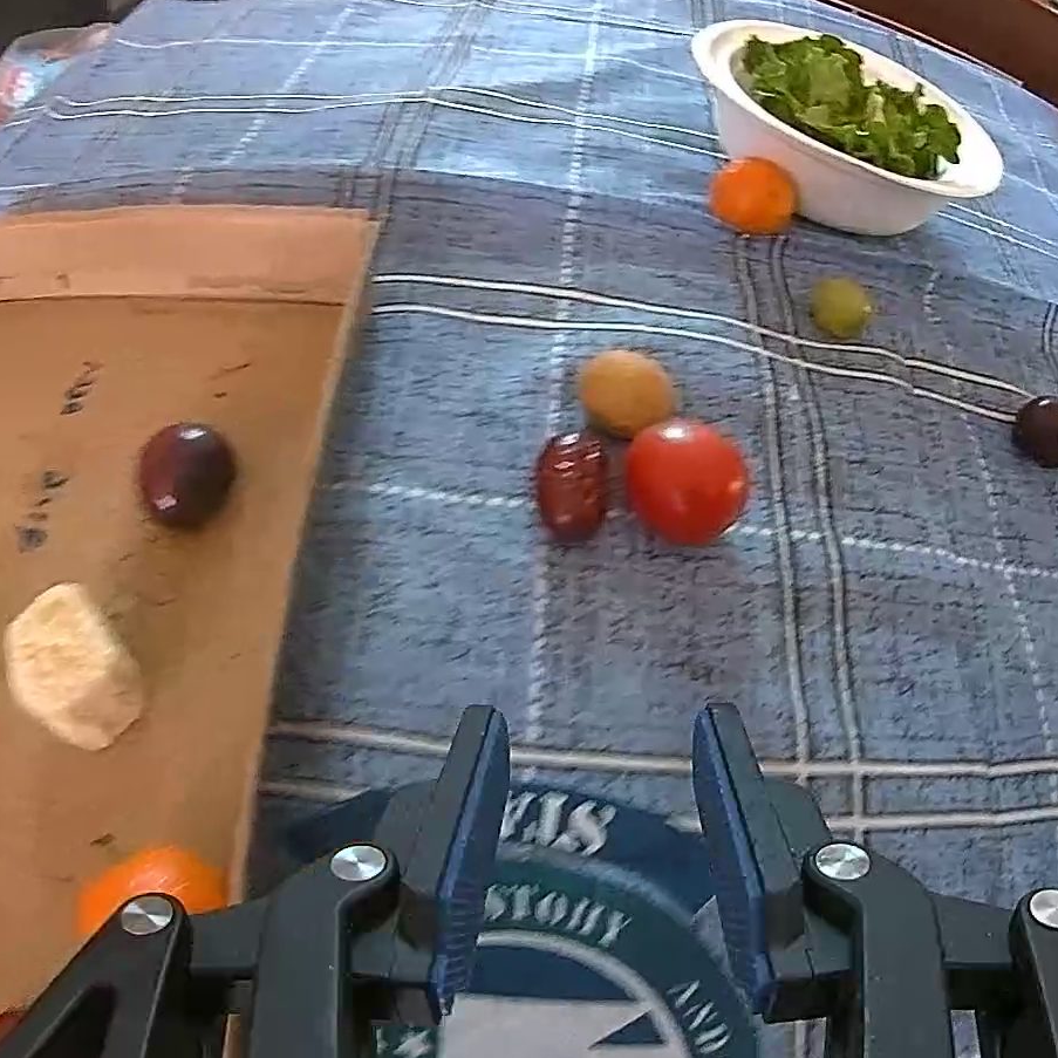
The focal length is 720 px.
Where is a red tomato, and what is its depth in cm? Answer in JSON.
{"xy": [689, 482], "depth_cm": 18.6}
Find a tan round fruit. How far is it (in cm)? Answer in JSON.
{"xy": [623, 391], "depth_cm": 20.4}
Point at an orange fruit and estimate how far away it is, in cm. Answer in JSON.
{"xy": [753, 196], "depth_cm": 25.6}
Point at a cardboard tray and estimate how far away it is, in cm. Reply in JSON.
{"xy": [149, 328], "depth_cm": 20.7}
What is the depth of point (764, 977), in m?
0.066
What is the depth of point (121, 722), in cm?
14.4
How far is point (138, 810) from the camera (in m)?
0.140
